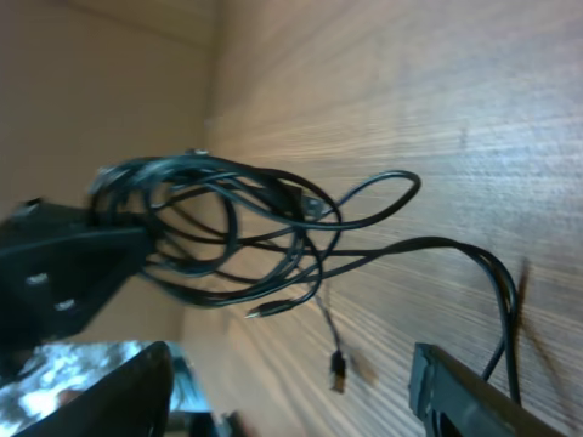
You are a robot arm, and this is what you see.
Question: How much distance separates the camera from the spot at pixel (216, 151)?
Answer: 76.8 centimetres

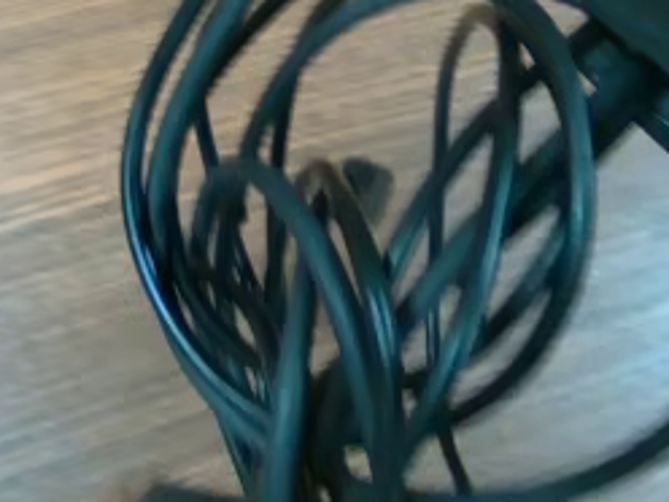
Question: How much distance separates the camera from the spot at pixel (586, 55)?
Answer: 12.0 centimetres

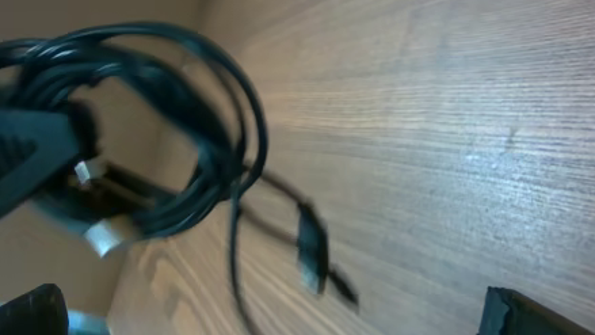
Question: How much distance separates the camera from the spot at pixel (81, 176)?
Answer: 15.6 centimetres

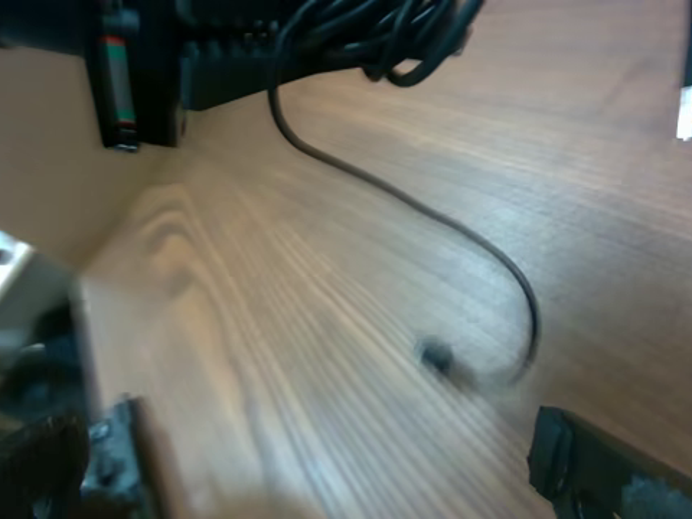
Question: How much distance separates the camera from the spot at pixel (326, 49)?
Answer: 14.7 centimetres

